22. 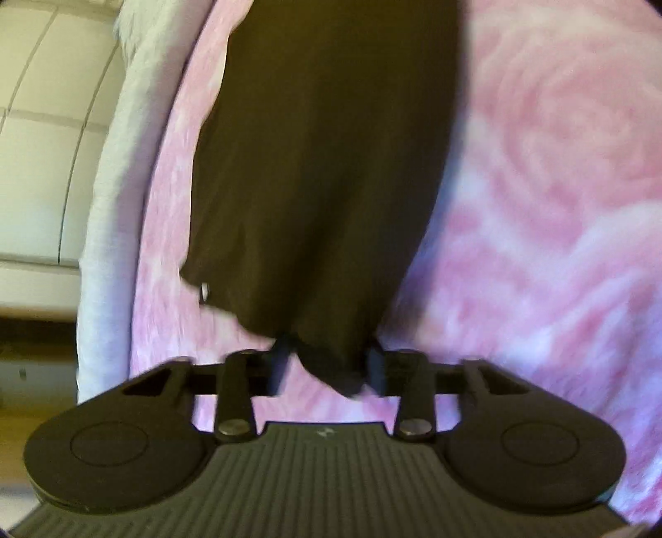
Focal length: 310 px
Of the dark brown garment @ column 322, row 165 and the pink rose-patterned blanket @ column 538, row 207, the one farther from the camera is the dark brown garment.
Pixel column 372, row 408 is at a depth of 5.8 inches.
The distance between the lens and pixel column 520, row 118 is 3.9 inches.
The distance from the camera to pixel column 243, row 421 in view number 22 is 2.5 inches.
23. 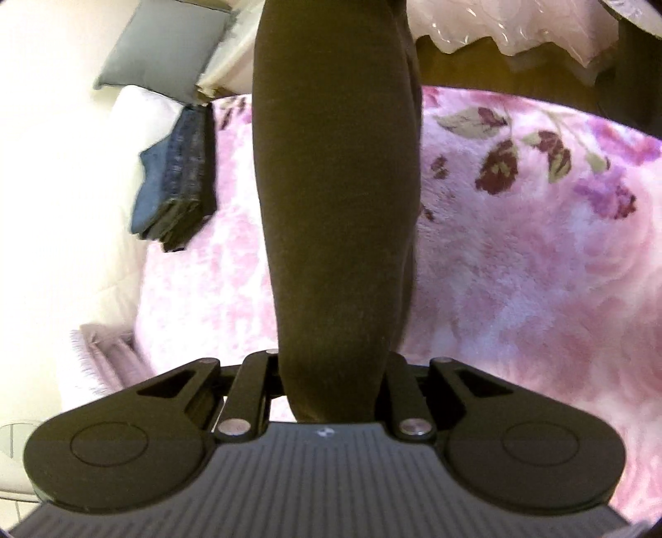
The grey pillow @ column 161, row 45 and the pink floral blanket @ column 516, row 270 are 41.9 inches apart.
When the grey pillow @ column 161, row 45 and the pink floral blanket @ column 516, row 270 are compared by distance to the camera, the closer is the pink floral blanket.
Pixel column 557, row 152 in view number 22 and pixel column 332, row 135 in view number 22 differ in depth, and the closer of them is pixel column 557, row 152 in view number 22.
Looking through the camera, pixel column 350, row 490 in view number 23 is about 1.8 inches away.
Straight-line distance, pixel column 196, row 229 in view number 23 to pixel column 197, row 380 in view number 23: 26.4 inches.
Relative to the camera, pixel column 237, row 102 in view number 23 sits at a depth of 24.8 inches.
